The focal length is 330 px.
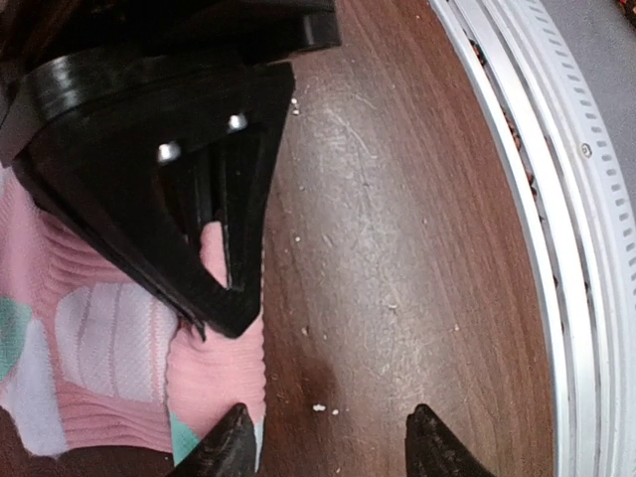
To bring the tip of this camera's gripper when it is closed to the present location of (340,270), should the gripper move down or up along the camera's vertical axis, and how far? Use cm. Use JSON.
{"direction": "up", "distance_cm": 4.4}

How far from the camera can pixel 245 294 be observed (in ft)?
0.321

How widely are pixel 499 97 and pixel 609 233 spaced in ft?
0.388

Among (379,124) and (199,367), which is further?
(379,124)

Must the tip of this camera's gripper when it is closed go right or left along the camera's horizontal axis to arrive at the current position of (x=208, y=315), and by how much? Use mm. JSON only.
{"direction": "left", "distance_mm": 33}

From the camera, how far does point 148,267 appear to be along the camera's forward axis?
0.213ft

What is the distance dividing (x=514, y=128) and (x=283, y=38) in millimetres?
156

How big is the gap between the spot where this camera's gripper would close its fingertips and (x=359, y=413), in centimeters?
3.9

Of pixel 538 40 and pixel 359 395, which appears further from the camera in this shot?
pixel 538 40

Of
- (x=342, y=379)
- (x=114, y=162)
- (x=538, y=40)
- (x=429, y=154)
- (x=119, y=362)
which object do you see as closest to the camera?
(x=114, y=162)

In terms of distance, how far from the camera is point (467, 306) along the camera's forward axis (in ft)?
0.470

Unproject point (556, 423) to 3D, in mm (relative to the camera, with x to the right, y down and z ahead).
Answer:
(138, 105, 149)

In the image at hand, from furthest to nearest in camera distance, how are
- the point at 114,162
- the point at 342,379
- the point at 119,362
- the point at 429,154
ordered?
the point at 429,154
the point at 342,379
the point at 119,362
the point at 114,162

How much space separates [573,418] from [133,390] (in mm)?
236

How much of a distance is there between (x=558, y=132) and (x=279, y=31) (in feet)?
0.640

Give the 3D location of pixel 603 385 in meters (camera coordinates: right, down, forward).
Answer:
(0.185, 0.091, 0.158)

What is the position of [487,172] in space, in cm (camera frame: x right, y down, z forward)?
(8.3, -3.9, 15.6)

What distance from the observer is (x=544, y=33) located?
0.609 feet

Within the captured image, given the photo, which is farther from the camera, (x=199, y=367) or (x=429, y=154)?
(x=429, y=154)

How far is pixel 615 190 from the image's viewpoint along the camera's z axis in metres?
0.177

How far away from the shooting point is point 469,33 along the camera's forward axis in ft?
0.559

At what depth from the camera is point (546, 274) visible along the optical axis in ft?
0.511

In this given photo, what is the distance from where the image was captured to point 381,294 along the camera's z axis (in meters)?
0.135

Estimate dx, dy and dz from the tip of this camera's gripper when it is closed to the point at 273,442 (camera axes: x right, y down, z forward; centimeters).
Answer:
(-2.2, 2.5, 2.5)

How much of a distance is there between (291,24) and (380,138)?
8.8cm

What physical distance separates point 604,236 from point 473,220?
0.376 ft

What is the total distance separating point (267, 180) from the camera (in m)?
0.091
